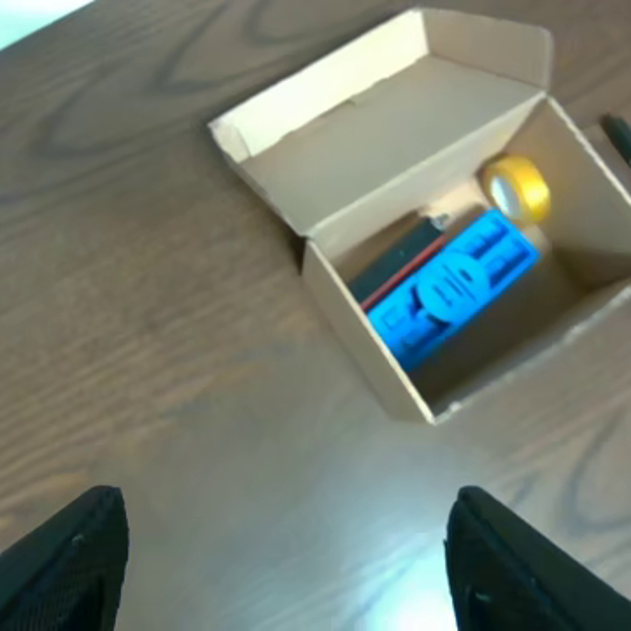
Prompt: Sorting detections by x descending, would the blue block @ (446, 291) come before or after an object sitting exactly at the image centre?
Response: Before

Prompt: Suppose the right side of the image were blacked out. Would the blue block @ (446, 291) be hidden?
Response: Yes

